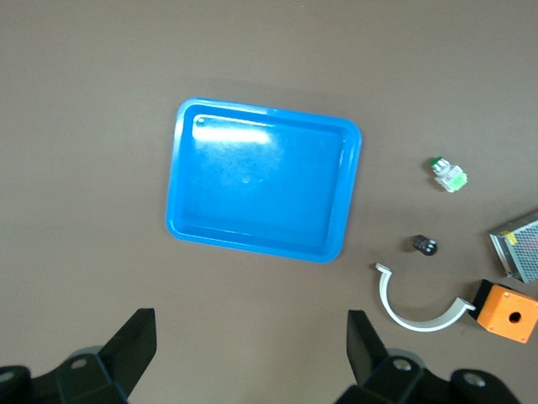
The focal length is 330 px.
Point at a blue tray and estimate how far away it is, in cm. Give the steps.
Position in the image: (261, 184)
Opposite edges: (171, 166), (351, 193)
Apparent span = √((351 − 171)² + (193 − 166)²) = 182 px
Real span ≈ 33.3 cm
Depth = focal length × real span / apparent span = 330 × 33.3 / 182 = 60.4 cm
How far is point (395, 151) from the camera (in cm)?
59.9
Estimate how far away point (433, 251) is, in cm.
57.1
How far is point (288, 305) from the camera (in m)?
0.648
